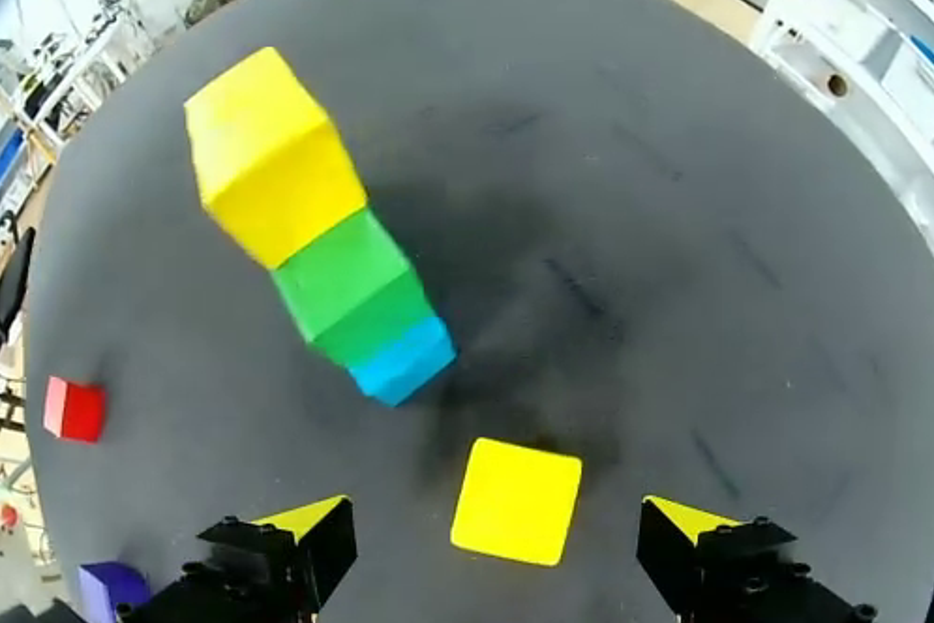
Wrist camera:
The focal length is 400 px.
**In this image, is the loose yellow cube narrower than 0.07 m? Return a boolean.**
true

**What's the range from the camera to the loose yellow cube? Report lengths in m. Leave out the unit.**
0.100

